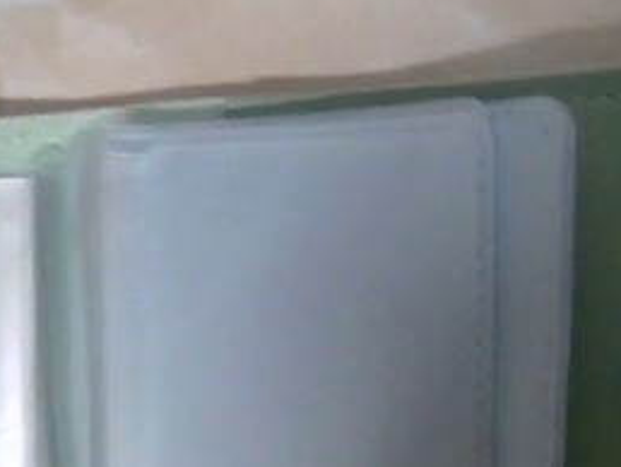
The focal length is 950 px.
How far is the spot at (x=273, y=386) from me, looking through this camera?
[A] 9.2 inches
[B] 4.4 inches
[B] 4.4 inches
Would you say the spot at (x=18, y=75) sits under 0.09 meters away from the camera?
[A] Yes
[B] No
[B] No
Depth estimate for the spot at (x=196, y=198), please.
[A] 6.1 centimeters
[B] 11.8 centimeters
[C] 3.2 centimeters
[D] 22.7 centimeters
[B] 11.8 centimeters
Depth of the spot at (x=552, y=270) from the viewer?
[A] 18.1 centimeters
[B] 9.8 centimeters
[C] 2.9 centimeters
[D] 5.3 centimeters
[B] 9.8 centimeters
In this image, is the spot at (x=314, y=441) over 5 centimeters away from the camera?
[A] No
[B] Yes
[B] Yes
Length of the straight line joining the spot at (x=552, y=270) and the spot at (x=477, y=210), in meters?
0.010 meters
